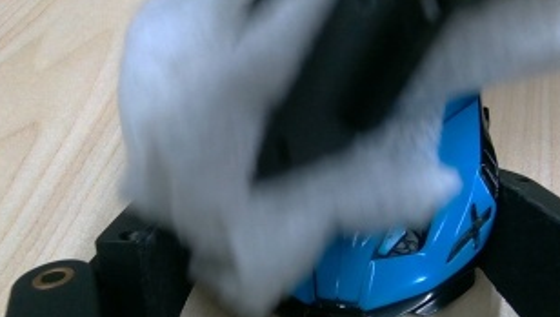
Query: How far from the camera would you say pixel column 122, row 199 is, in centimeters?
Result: 11.4 cm or so.
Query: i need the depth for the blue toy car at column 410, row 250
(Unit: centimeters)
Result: The depth is 7.4 cm.
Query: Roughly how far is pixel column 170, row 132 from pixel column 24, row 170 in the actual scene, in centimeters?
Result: It's about 8.4 cm.
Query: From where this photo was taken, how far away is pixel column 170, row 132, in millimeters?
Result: 61 mm from the camera.
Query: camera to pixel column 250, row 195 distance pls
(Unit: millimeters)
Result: Pixel column 250, row 195 sits about 63 mm away.
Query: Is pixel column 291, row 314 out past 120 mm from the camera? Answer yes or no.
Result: no
